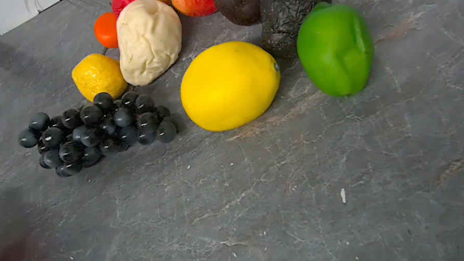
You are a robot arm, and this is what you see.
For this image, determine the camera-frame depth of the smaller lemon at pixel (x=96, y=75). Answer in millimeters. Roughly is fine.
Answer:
I'd estimate 378mm.
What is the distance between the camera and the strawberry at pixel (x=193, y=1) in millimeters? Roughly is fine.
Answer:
Around 366mm.
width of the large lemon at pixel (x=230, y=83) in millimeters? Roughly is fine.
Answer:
I'd say 80mm.
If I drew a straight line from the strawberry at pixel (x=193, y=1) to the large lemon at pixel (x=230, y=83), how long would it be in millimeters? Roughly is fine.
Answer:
Straight line: 146mm.
